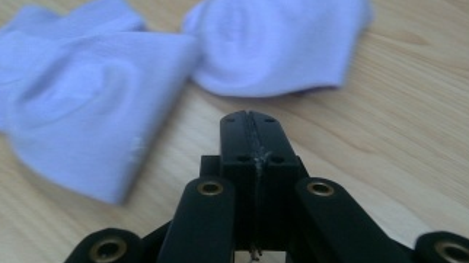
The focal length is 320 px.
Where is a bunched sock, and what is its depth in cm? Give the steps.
Location: (277, 34)
Edges: (198, 44), (362, 31)
Span in the image = √((362 − 198)² + (44 − 31)²) = 165 px
Physical span ≈ 8.1 cm
Depth = focal length × physical span ÷ span in the image = 320 × 8.1 ÷ 165 = 15.7 cm
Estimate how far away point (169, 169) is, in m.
0.140
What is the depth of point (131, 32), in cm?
17.1
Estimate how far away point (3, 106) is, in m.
0.146
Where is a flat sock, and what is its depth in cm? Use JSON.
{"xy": [79, 103], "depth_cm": 15.0}
